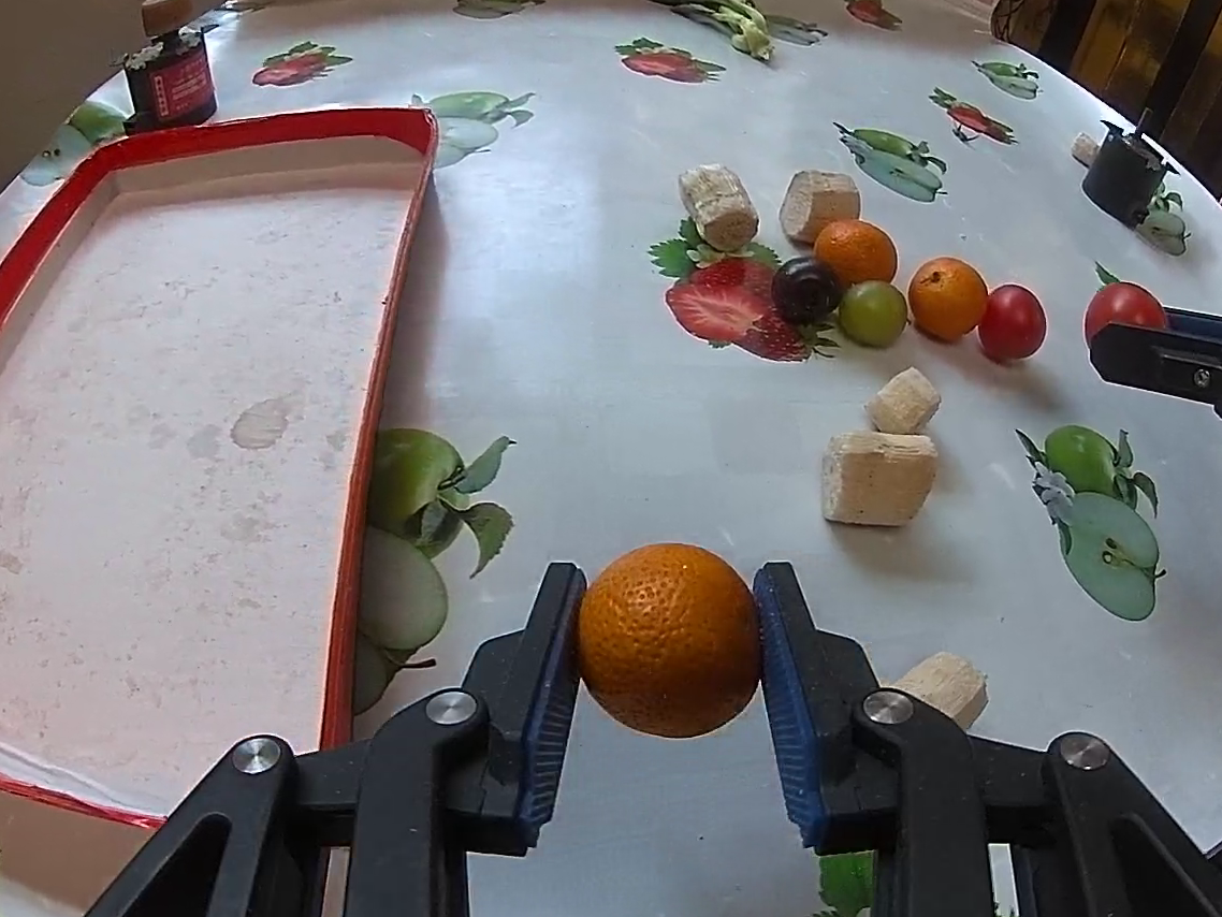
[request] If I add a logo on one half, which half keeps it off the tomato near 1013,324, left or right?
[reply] left
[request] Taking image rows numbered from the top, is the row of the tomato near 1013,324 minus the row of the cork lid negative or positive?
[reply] positive
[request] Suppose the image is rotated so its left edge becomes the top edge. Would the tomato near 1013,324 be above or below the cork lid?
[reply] below
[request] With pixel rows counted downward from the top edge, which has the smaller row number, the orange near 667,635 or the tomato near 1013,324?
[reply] the tomato
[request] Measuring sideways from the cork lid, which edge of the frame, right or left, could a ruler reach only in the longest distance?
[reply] right
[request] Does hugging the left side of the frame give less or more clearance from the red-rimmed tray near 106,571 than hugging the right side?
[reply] less
